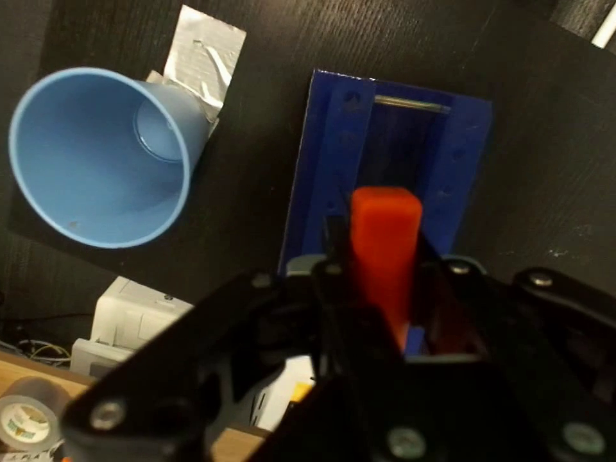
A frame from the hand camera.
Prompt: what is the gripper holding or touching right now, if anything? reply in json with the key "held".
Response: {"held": "an orange-red block-like object"}

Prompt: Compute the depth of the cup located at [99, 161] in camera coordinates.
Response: 298 mm, roughly.

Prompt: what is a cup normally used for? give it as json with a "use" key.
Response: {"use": "holding drinks"}

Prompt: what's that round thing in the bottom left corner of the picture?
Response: it's a roll of grey tape.

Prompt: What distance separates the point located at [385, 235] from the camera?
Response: The point located at [385, 235] sits about 144 mm away.

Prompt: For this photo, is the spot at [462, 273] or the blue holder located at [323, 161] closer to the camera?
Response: It's the spot at [462, 273].

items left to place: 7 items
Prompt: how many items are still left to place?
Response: there are 7 items left to place.

